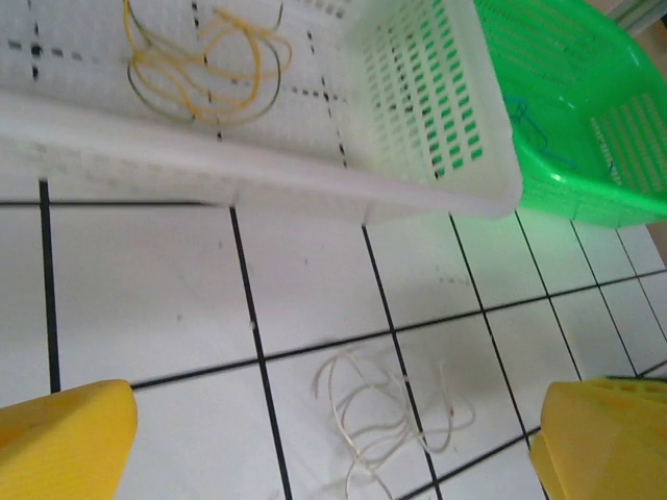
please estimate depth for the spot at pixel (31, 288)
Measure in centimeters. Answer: About 19.5 centimeters.
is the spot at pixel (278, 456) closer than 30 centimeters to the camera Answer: Yes.
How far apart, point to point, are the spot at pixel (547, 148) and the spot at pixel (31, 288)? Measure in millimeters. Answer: About 525 millimeters.
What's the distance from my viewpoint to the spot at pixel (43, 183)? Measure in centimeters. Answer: About 21.3 centimeters.
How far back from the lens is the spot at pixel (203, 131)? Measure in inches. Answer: About 10.6 inches.
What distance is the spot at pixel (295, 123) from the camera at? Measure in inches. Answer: About 12.2 inches.
